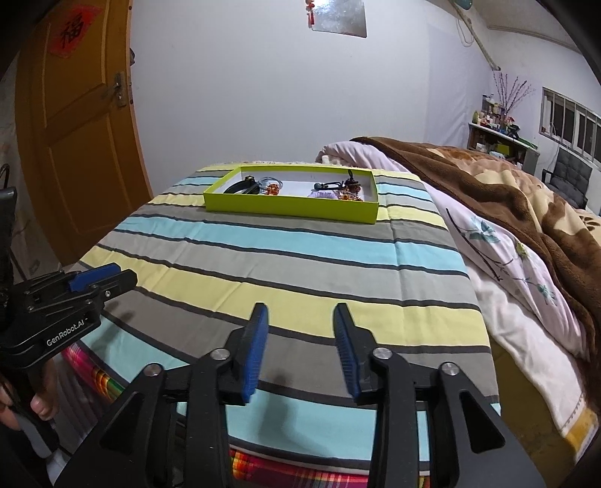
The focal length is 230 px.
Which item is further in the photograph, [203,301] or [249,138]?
[249,138]

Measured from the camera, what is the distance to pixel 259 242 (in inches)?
11.60

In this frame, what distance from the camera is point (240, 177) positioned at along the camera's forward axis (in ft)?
1.551

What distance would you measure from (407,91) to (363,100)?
42.7cm

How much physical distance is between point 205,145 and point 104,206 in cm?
70.9

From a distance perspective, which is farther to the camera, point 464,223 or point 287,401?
point 464,223

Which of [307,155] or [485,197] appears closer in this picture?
[485,197]

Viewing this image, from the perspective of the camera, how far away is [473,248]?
386 mm

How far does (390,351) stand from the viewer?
78mm

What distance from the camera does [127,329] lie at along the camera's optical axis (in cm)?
17.8

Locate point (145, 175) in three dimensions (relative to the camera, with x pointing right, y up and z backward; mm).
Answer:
(-757, 378, -911)

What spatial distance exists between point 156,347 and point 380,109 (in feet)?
5.818

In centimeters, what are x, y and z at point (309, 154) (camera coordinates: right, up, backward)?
(6.8, 65.0, -144.3)

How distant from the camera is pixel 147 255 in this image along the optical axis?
0.279 meters

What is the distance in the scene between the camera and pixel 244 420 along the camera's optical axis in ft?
0.406

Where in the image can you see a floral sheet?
[500, 263]

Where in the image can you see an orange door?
(75,143)

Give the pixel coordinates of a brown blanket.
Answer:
(507, 203)

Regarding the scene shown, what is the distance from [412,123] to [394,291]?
183.8cm

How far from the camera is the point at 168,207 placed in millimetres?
396
